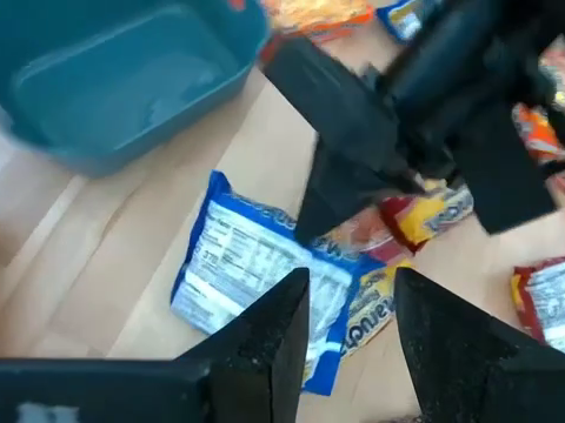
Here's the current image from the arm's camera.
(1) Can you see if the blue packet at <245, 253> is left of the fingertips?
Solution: Yes.
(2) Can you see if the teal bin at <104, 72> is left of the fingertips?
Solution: Yes.
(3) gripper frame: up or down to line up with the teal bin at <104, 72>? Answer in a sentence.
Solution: In the tool frame, pointing straight at the teal bin at <104, 72> requires the gripper to move up.
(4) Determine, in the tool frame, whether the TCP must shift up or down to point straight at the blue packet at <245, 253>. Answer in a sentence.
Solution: To aim directly at the blue packet at <245, 253>, the end effector must shift, in its own frame, down.
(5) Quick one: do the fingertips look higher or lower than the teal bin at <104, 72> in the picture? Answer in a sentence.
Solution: In the picture, the fingertips appear lower than the teal bin at <104, 72>.
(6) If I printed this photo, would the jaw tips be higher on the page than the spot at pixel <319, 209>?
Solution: No.
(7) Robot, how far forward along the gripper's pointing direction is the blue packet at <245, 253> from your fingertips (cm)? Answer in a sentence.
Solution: The gripper's remaining advance to be level with the blue packet at <245, 253> is 14.1 centimeters.
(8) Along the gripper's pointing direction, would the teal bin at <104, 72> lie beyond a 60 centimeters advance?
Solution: No.
